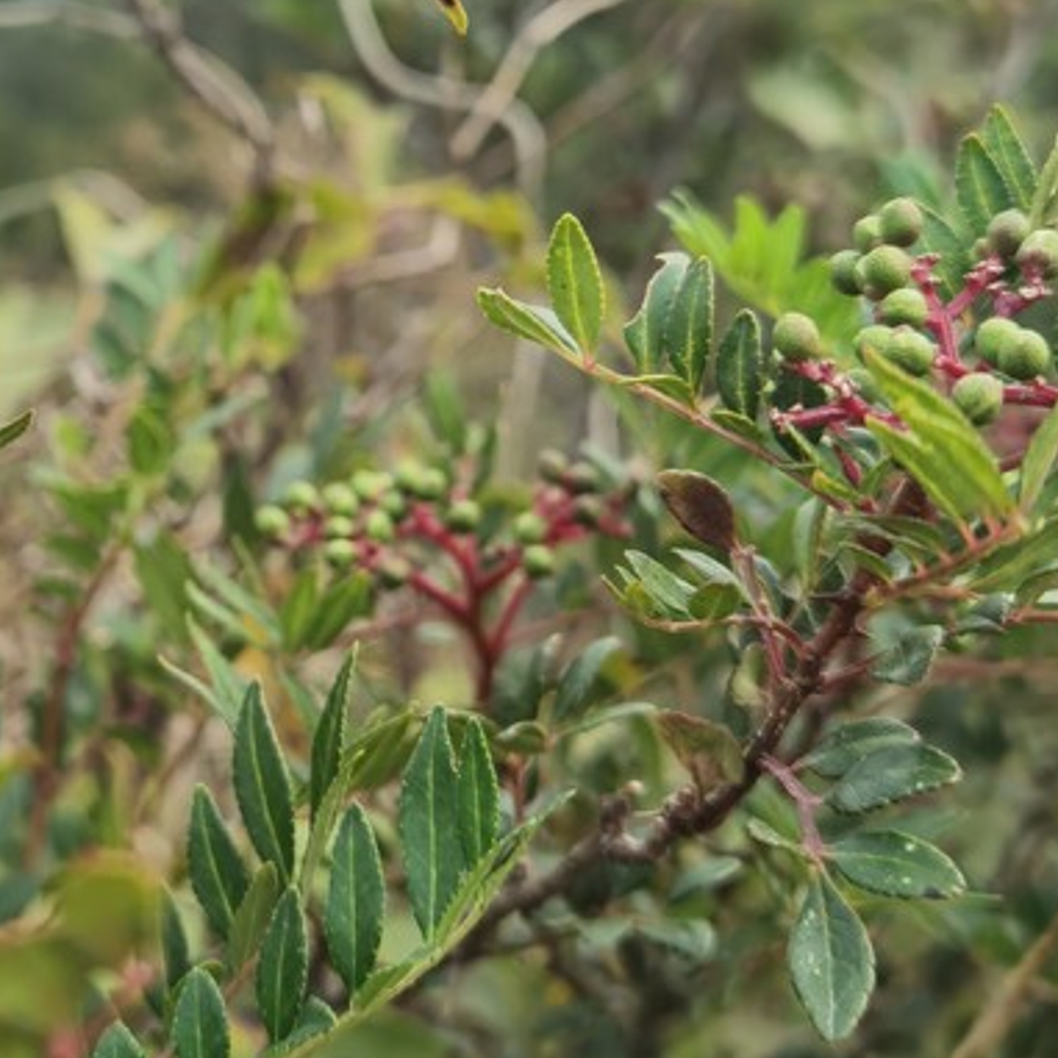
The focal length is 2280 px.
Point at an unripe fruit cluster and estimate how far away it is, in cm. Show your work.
Location: (437, 523)
Edges: (256, 526), (620, 523)
Apparent span = √((620 − 256)² + (526 − 523)²) = 364 px
True span ≈ 4.1 cm
Distance = focal length × true span ÷ apparent span = 2280 × 4.1 ÷ 364 = 25.7 cm
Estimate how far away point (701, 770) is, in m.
0.21
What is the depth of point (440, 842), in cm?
19.1
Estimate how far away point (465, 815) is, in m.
0.19
